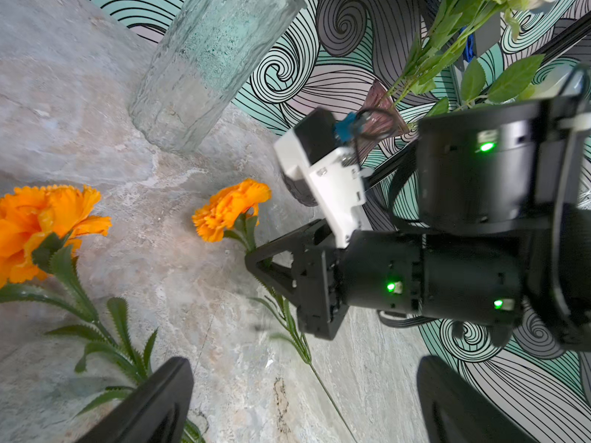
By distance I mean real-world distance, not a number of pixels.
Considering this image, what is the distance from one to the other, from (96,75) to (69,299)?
0.233 metres

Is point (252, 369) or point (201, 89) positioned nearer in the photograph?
point (252, 369)

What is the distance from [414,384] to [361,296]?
1.371 ft

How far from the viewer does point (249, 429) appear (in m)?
0.205

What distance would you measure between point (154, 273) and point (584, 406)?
82.4 centimetres

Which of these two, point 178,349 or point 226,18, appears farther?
point 226,18

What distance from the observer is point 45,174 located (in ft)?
0.640

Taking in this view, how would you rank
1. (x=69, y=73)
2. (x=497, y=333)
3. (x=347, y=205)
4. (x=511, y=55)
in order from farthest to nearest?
(x=511, y=55) → (x=69, y=73) → (x=347, y=205) → (x=497, y=333)

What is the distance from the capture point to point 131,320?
187 mm

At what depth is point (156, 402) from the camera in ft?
0.234

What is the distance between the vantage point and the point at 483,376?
23.43 inches

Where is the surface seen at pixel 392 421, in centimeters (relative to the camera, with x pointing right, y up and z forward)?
(14.4, -27.6, 35.8)

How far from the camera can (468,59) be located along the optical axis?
411 mm

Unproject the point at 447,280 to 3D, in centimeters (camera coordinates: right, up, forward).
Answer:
(9.3, -3.4, 14.9)

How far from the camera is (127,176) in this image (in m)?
0.245

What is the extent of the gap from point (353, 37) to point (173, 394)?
601 mm

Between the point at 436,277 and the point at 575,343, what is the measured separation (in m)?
0.066

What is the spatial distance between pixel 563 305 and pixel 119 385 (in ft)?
0.842

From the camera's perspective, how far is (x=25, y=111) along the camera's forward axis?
0.208 meters

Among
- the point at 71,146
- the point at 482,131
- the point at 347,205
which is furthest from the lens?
the point at 71,146

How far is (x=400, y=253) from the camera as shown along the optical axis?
0.552ft

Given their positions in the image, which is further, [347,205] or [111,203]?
[111,203]

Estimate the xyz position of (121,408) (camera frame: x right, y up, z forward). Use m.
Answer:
(-0.046, -0.047, 0.067)
